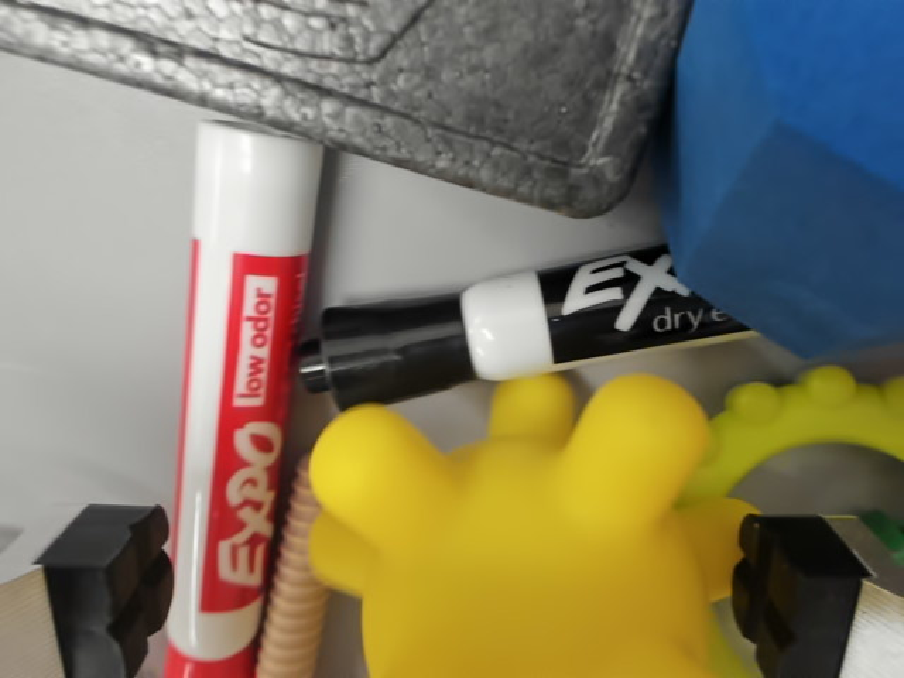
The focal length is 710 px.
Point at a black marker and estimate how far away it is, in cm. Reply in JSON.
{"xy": [523, 324], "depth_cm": 11.1}
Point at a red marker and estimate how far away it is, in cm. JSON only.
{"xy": [256, 175], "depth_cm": 10.4}
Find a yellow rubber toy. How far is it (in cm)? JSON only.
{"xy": [528, 554], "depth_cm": 8.6}
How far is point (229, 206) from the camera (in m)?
0.105
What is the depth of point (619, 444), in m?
0.086
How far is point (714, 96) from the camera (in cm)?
7.3
